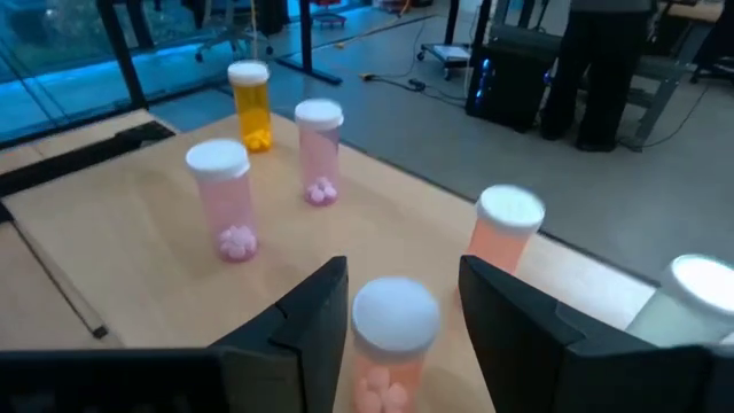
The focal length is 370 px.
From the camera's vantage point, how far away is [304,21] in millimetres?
2959

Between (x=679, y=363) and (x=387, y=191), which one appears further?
(x=387, y=191)

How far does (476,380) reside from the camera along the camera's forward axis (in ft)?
0.52

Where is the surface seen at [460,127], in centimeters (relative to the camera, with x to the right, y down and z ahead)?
(59.2, -53.4, 253.4)

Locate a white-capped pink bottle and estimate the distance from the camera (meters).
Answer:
[395, 345], 0.100 meters

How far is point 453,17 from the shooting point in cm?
347.1

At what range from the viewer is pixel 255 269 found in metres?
0.20

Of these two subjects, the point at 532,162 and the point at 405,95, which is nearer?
the point at 532,162

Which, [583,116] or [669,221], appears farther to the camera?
[583,116]

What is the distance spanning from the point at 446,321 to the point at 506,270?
0.129ft

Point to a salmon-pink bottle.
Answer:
[505, 235]

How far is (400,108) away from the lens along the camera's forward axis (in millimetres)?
2701

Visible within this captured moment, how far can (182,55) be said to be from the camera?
314.2 cm

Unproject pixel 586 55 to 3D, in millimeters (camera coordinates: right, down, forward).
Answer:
(1246, -881, 2153)

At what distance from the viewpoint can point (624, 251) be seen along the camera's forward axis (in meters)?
1.66

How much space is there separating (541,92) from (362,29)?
8.275ft

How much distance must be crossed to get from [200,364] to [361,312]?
74 mm

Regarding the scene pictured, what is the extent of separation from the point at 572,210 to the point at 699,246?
0.57 metres

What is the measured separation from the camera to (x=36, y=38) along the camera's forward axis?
2.62 m
